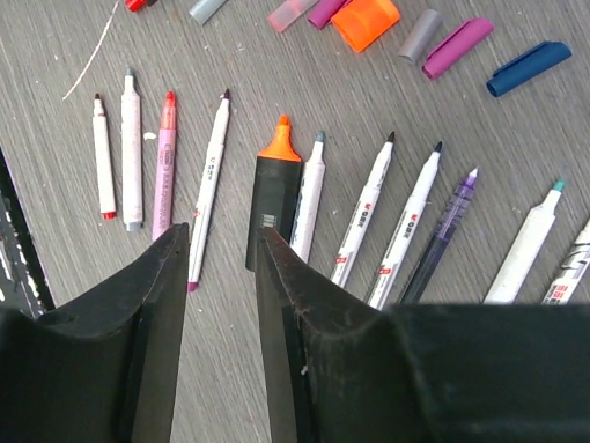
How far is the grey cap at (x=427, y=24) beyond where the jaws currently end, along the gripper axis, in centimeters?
15.6 centimeters

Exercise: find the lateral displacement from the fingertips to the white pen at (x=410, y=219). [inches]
4.3 inches to the right

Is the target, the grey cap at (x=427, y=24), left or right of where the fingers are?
right

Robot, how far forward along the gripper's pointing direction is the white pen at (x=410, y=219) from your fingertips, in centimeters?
7.2 centimeters

